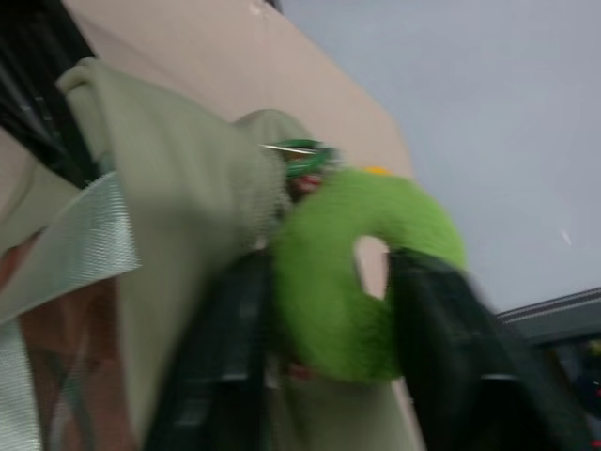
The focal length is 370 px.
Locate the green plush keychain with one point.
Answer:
(357, 272)

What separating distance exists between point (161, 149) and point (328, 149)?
0.055 m

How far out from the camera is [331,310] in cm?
9.0

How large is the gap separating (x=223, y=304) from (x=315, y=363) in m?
0.033

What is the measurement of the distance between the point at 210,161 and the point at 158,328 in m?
0.046

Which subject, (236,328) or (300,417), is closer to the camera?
(236,328)

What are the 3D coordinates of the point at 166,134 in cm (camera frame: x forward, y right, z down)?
(9.2, -3.2, -2.2)

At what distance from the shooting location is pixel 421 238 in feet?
0.316

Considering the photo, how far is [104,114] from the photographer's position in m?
0.084

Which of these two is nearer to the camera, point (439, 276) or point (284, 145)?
point (439, 276)

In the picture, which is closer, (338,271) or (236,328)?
(236,328)

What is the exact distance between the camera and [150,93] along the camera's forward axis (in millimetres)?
98

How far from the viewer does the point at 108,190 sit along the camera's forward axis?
0.275 ft

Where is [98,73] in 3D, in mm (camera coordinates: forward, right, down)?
(92, -49, -38)

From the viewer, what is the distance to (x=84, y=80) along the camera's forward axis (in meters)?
0.099

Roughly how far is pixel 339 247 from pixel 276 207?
25mm

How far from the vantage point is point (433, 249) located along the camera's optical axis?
0.312ft

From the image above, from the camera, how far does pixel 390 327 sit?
9.2cm
